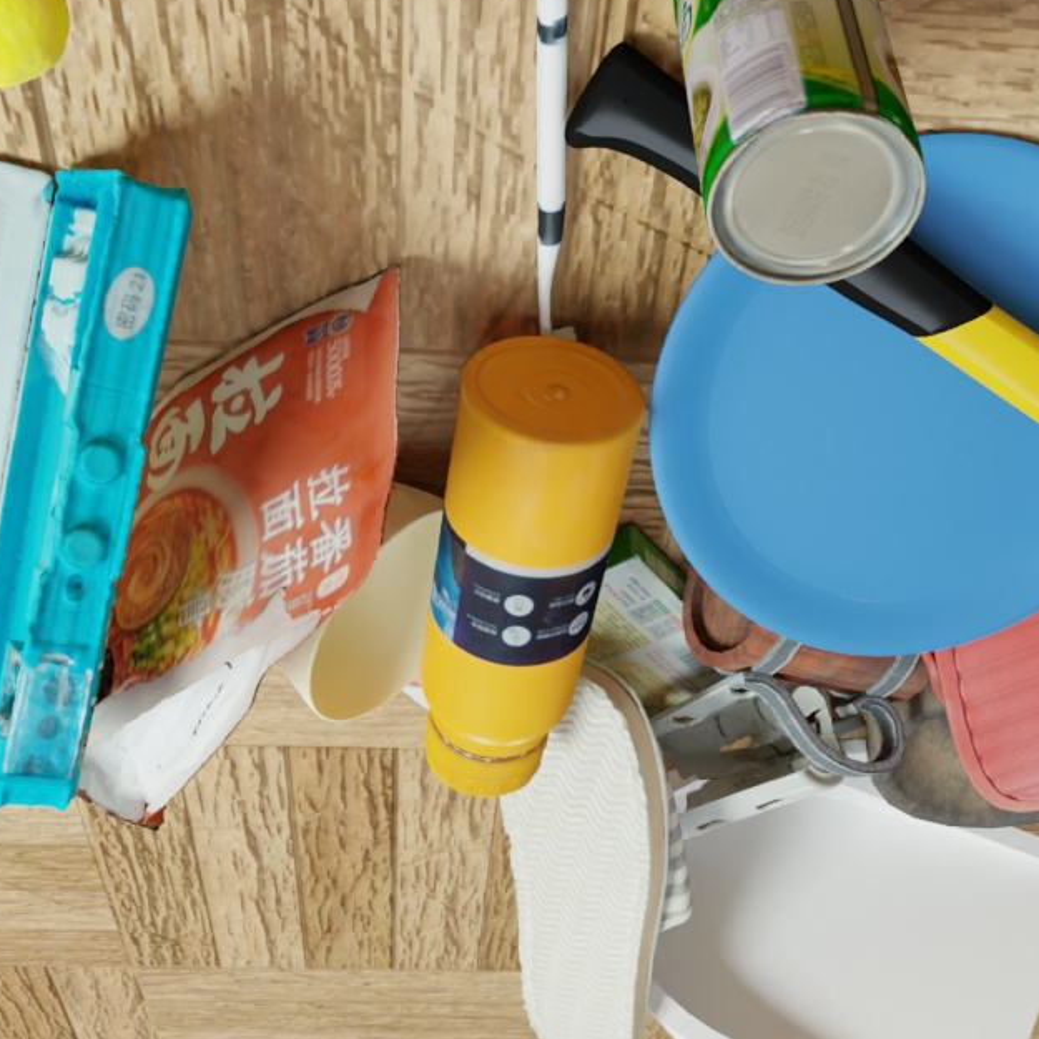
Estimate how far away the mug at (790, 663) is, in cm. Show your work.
Opposite edges: (682, 599), (925, 688)
True size across the view ≈ 12.8 cm
Size in pixels = √((925 − 682)² + (688 − 599)²) = 259 px
Focal length ≈ 1530 px
Depth = focal length × true size ÷ size in pixels = 1530 × 12.8 ÷ 259 = 75.6 cm
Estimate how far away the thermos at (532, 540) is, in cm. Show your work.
Opposite edges: (561, 339), (491, 798)
True size across the view ≈ 21.2 cm
Size in pixels = √((561 − 491)² + (798 − 339)²) = 464 px
Depth = focal length × true size ÷ size in pixels = 1530 × 21.2 ÷ 464 = 69.9 cm
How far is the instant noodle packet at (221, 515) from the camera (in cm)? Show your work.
Opposite edges: (394, 270), (104, 809)
True size across the view ≈ 25.5 cm
Size in pixels = √((394 − 104)² + (809 − 270)²) = 612 px
Depth = focal length × true size ÷ size in pixels = 1530 × 25.5 ÷ 612 = 63.8 cm
